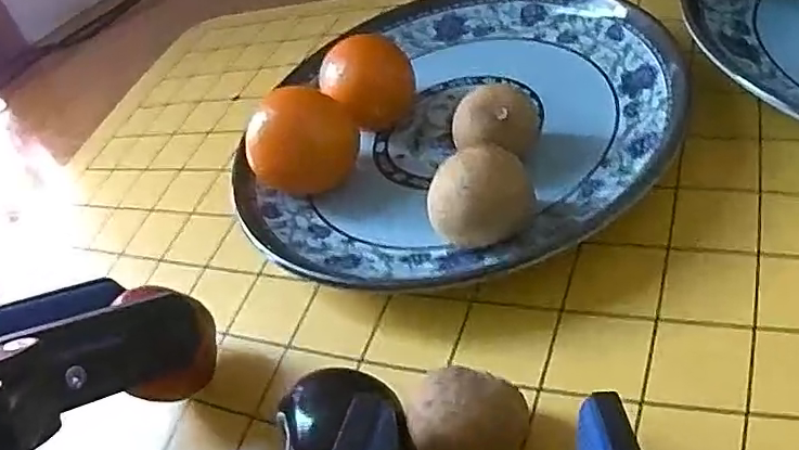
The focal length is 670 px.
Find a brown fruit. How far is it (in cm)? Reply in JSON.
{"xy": [478, 194], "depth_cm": 16.2}
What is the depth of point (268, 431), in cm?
15.8
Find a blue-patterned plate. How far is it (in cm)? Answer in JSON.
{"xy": [605, 77], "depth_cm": 21.4}
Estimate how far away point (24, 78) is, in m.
0.413
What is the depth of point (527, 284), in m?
0.171
